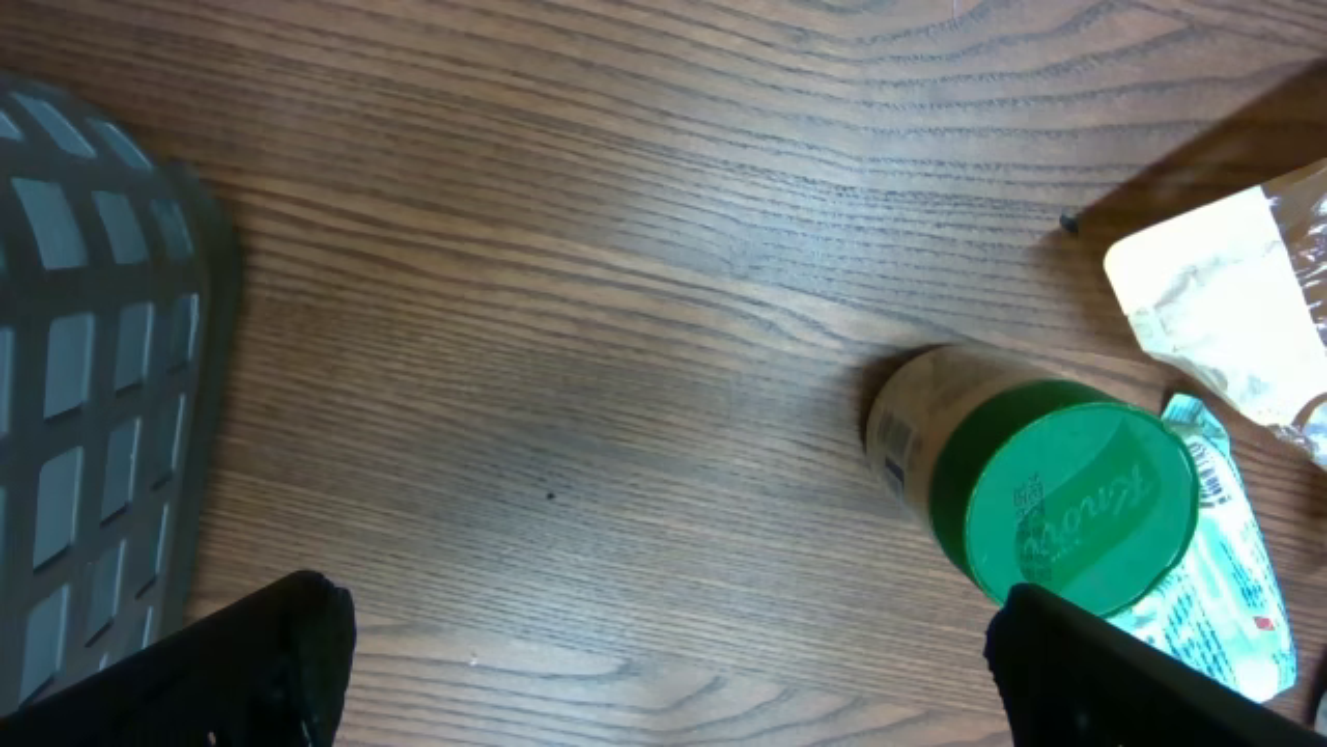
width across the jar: 0.061 m
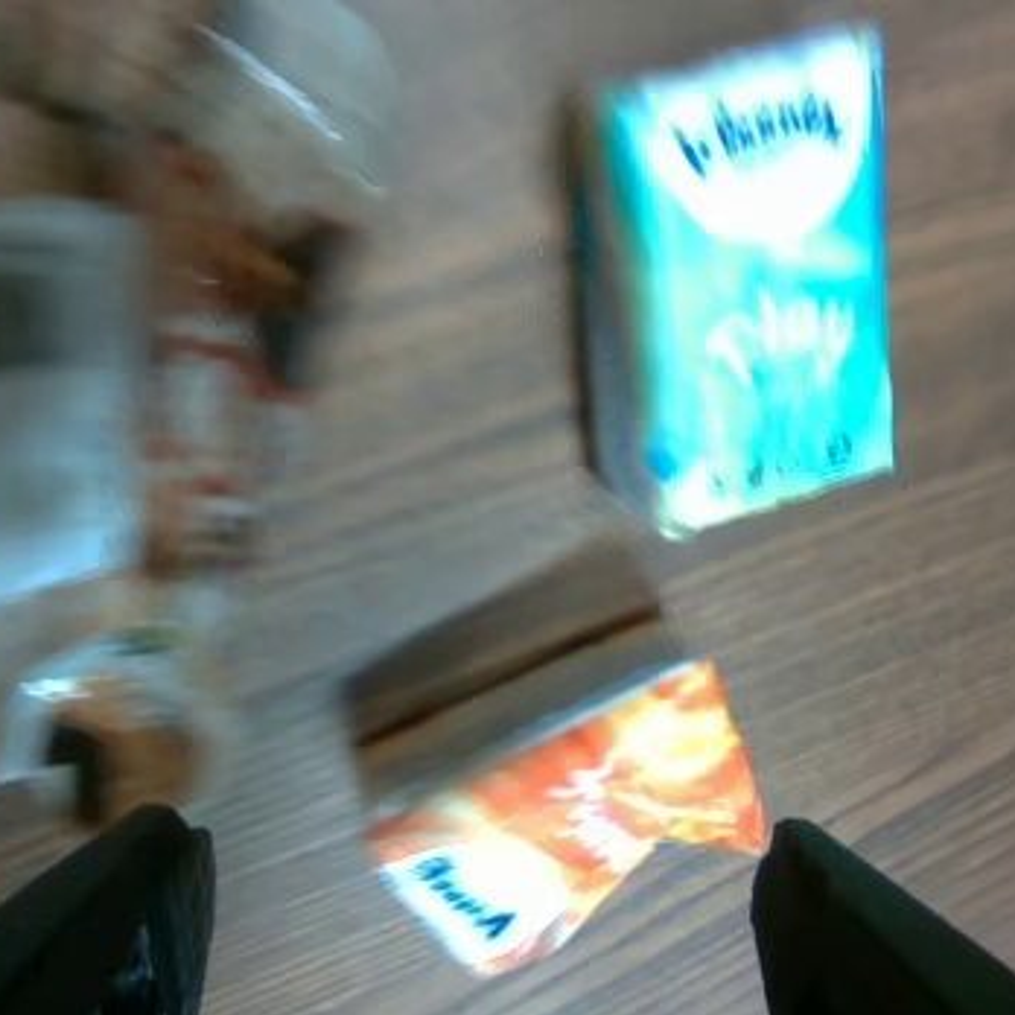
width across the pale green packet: 0.049 m
